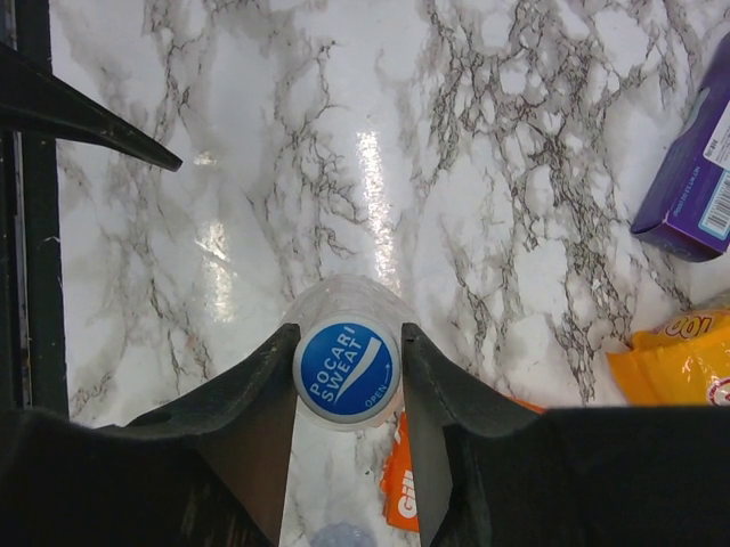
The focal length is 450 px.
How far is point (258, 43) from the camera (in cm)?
35.2
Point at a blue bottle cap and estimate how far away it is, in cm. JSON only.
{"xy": [346, 358], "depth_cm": 12.8}
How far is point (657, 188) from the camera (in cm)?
33.5
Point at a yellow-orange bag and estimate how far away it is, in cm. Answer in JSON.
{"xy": [678, 361], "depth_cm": 27.7}
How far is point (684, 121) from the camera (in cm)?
35.6
